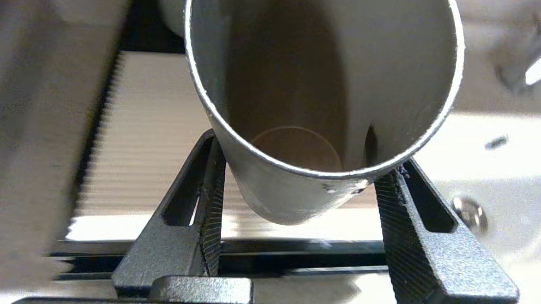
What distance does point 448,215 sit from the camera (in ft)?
0.279

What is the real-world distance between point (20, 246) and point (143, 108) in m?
0.135

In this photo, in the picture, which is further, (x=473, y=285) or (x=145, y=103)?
(x=145, y=103)

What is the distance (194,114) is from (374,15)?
16.1 centimetres

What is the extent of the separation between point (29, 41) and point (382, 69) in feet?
1.081

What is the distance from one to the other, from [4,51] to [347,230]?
314mm

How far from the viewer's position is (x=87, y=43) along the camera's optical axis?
0.322 metres

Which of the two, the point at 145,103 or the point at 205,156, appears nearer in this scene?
the point at 205,156

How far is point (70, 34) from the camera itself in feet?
1.062

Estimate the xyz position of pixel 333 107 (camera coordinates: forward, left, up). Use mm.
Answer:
(132, -28, 20)

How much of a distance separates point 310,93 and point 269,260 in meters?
0.106

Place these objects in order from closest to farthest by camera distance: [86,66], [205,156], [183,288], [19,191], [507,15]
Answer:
[183,288]
[205,156]
[19,191]
[86,66]
[507,15]

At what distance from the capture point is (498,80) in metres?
0.398

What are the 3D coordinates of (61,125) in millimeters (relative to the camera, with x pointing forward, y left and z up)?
(267, 187, 24)

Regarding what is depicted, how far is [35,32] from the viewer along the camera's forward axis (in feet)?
0.950

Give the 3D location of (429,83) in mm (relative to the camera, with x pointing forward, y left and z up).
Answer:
(77, -41, 18)

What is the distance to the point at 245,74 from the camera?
0.407 feet

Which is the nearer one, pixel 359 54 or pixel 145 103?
pixel 359 54

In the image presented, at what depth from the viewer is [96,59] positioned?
313 millimetres

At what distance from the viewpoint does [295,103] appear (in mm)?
145

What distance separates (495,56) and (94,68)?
0.505 metres

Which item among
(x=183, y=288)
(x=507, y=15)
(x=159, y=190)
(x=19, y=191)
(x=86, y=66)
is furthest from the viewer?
(x=507, y=15)

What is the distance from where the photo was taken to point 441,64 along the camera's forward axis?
0.239ft
